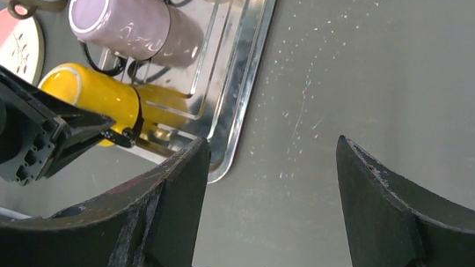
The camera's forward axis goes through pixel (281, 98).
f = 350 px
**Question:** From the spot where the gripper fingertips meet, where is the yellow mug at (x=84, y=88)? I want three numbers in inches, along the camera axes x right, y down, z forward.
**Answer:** (-8.4, -1.2, 9.1)

